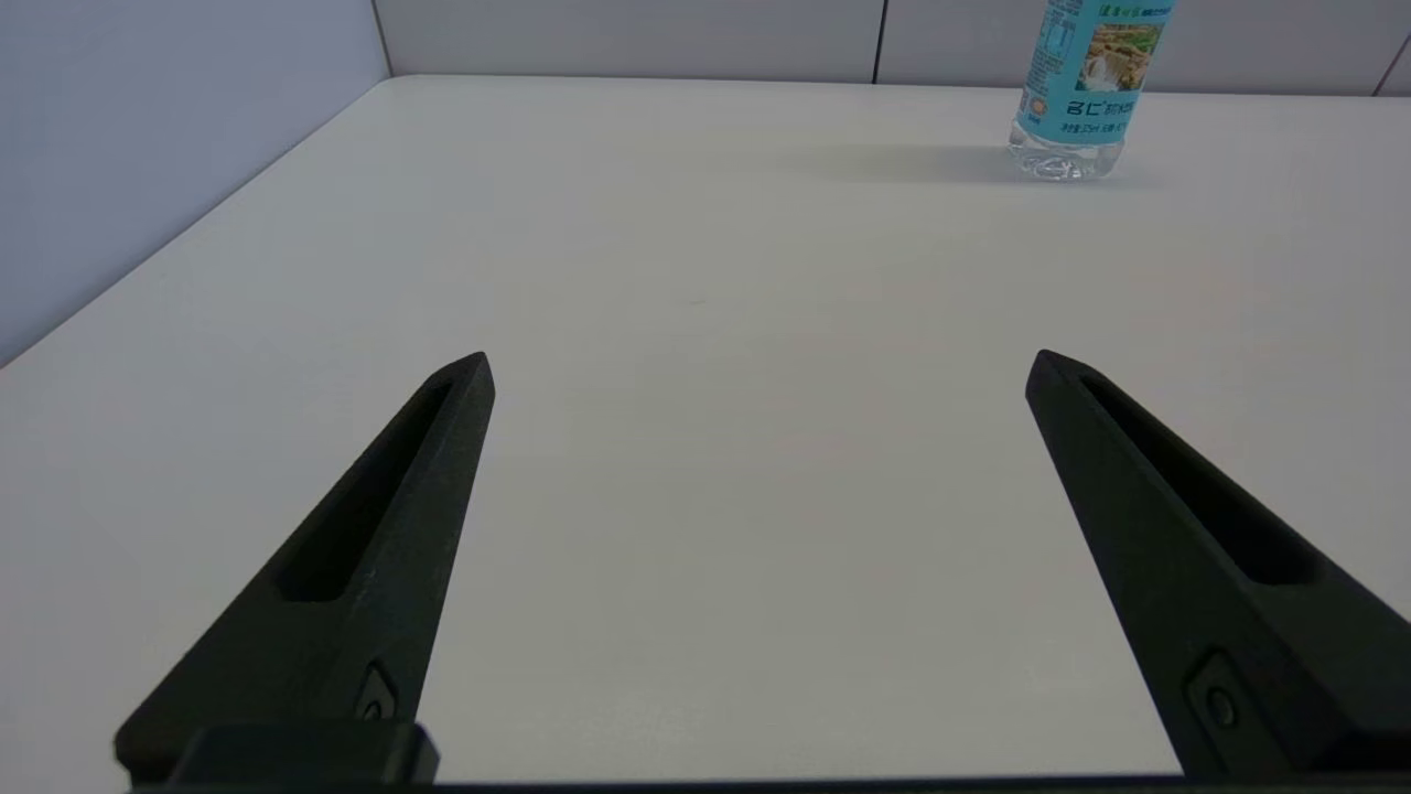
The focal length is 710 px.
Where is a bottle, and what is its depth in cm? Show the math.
Position in the image: (1099, 36)
Endpoints: (1031, 64), (1137, 99)
Size in pixels = √((1137 - 1031)² + (99 - 64)²) = 112 px
Physical size ≈ 6.2 cm
Distance = focal length · physical size / size in pixels = 710 · 6.2 / 112 = 39.3 cm
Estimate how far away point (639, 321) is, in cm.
31.8
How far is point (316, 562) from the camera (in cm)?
7.8
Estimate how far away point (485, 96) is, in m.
0.553
